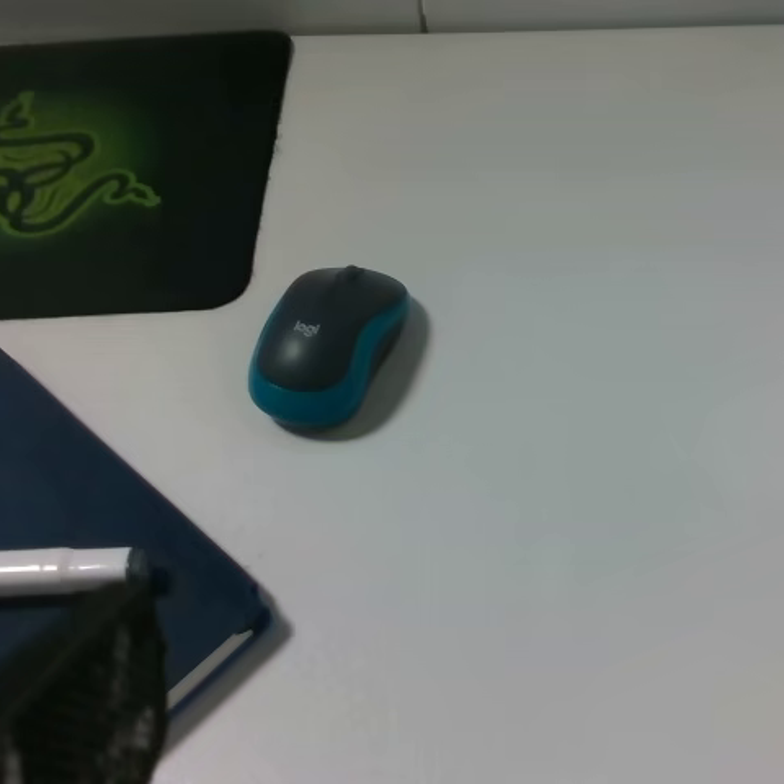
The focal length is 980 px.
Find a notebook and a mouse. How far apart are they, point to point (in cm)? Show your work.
Notebook: pixel (64, 508), depth ≈ 42.0 cm
Mouse: pixel (329, 343), depth ≈ 43.1 cm
Difference in the image plane ≈ 13.0 cm
Depth difference = 43.1 - 42.0 = 1.1 cm
Distance = sqrt(difference in the image plane^2 + depth difference^2) = sqrt(13.0^2 + 1.1^2) = 13.0 cm
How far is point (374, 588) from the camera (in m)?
0.399
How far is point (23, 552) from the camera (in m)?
0.388
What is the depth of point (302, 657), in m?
0.384
